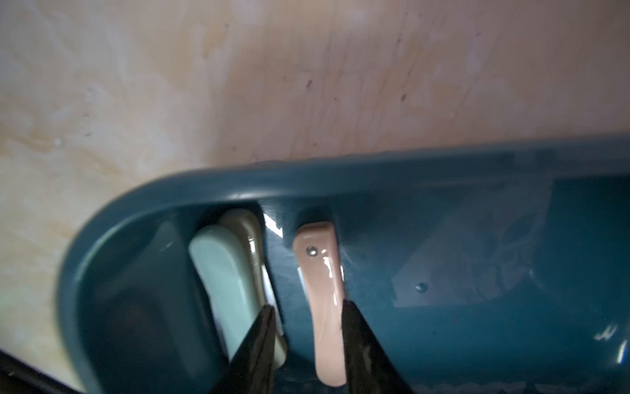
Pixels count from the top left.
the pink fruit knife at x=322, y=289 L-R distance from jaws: Right: 5 mm.
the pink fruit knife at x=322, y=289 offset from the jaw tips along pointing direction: 16 mm.
